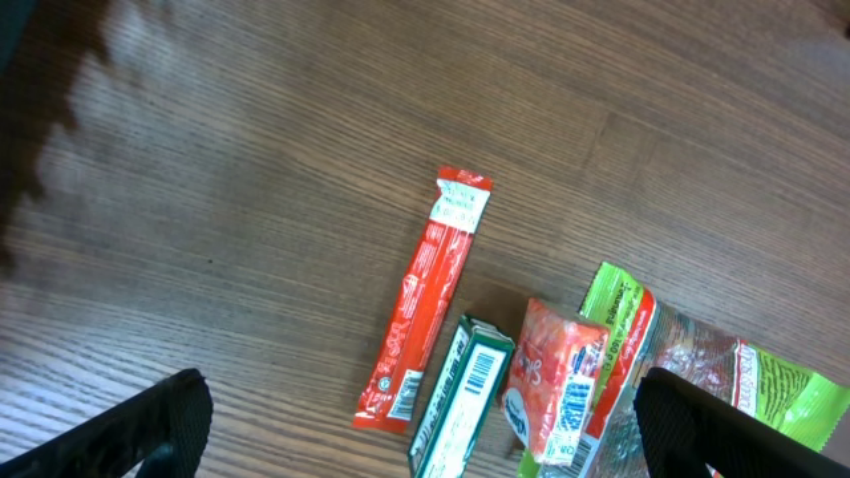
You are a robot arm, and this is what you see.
Report fingertip-to-green packet near (476, 363) range.
13.4 cm
Straight-line distance, gripper fingertips to the red stick pack near (388, 397)?
15.7 cm
